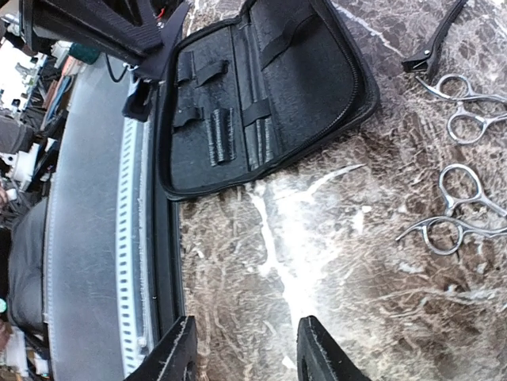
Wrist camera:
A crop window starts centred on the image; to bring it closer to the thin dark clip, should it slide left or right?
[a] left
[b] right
b
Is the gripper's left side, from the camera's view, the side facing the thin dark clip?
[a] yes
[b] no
b
